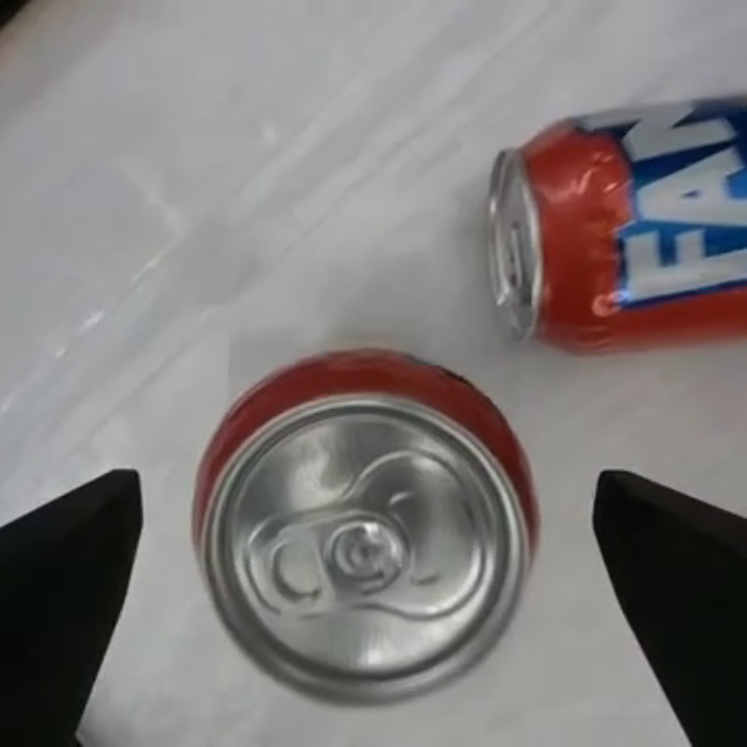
Q: If each half of the frame held a separate inventory, which half's inventory, left or right, would be missing the red can near x=721, y=218?
A: left
Q: Which side of the red can near x=721, y=218, right or left from the camera's view, can a gripper come in from sideways with no risk of bumping the red-orange can near x=366, y=521?
A: right
